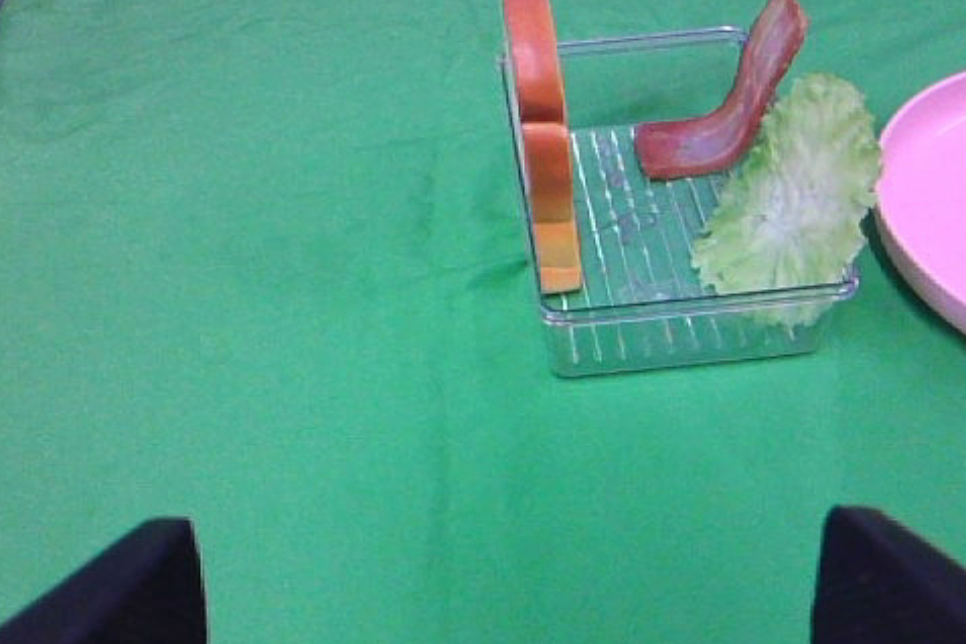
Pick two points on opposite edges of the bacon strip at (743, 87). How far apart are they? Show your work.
Real size: about 10.4 cm
Edges: (653, 177), (806, 26)
Size in pixels = sqrt((806 - 653)^2 + (177 - 26)^2) = 215 px
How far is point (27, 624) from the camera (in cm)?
9.1
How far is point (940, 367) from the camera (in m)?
0.444
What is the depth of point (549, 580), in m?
0.385
